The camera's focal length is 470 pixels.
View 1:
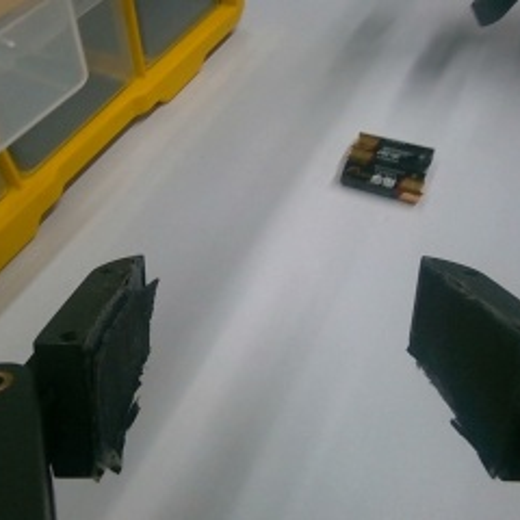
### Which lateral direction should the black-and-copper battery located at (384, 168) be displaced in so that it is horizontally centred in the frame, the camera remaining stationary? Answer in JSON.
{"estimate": "left"}

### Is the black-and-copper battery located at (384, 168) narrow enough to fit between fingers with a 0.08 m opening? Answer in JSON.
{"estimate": true}

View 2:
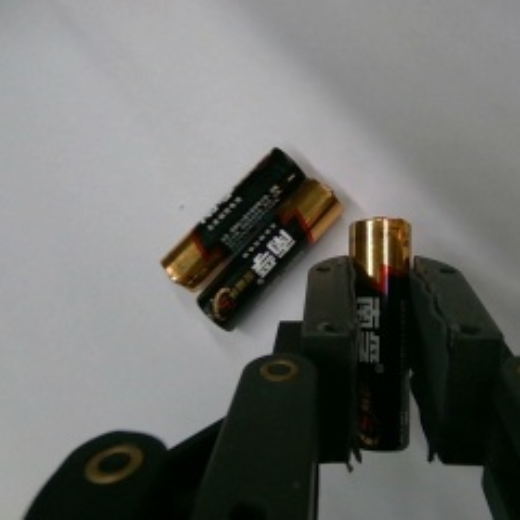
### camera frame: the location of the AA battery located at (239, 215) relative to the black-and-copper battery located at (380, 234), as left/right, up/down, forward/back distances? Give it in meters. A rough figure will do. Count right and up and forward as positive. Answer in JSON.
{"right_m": -0.04, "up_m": 0.01, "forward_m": 0.04}

